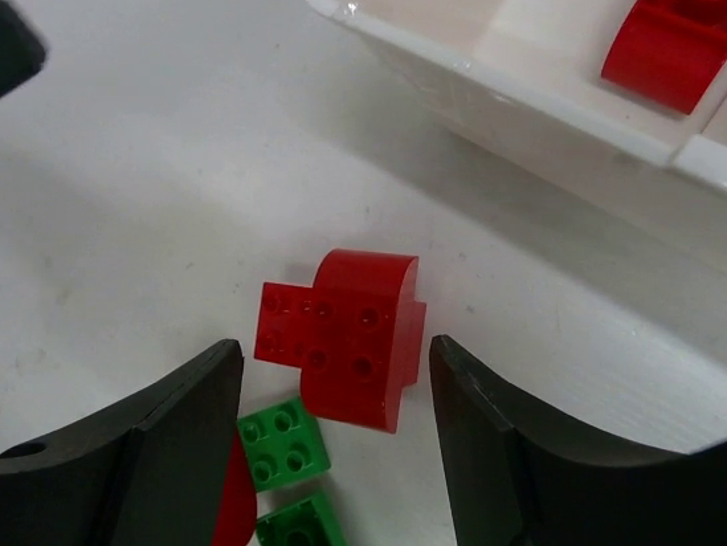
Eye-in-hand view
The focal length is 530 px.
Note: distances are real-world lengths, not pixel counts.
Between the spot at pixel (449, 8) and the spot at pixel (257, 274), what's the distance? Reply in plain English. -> Roughly 0.131 meters in a straight line.
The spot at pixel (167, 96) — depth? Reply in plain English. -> The camera is 0.262 meters from the spot at pixel (167, 96).
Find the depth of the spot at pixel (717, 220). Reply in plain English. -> Close to 0.112 meters.
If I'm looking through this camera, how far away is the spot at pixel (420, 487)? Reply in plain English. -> Close to 0.198 meters.
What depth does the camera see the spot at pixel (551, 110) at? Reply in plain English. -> Depth: 0.105 meters.
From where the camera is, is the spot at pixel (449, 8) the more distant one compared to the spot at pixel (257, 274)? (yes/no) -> No.
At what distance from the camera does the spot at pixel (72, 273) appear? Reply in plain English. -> Its depth is about 0.276 meters.
